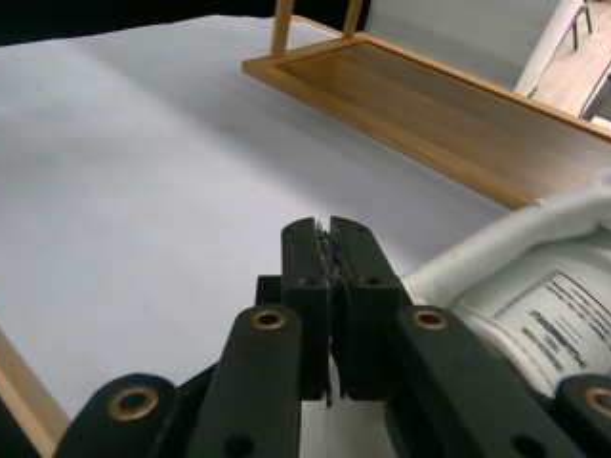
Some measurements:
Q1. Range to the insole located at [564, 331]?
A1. ~13.0 cm

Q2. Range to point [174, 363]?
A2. ~18.4 cm

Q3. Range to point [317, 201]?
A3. ~28.8 cm

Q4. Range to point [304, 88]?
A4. ~40.0 cm

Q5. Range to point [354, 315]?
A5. ~8.1 cm

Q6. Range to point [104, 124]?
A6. ~31.2 cm

